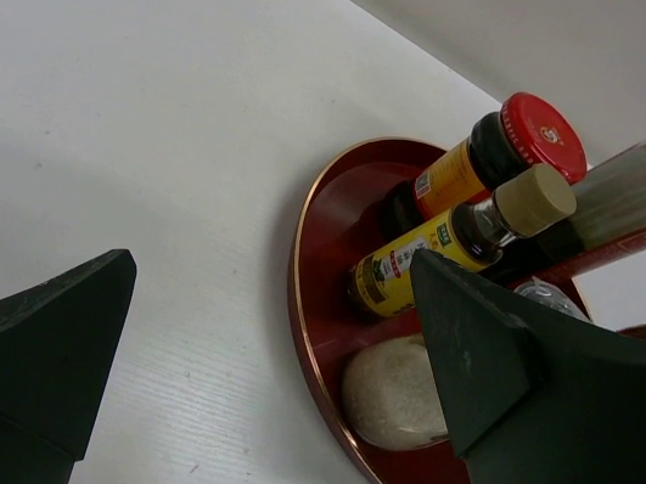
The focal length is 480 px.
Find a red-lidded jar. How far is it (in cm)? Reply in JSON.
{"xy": [526, 134], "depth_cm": 27.3}
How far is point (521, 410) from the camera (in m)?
0.081
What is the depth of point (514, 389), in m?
0.083
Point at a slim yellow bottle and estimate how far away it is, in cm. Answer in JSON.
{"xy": [471, 234], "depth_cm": 24.4}
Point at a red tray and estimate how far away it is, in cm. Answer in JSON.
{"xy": [338, 234], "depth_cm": 35.0}
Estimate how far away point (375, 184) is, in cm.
39.4
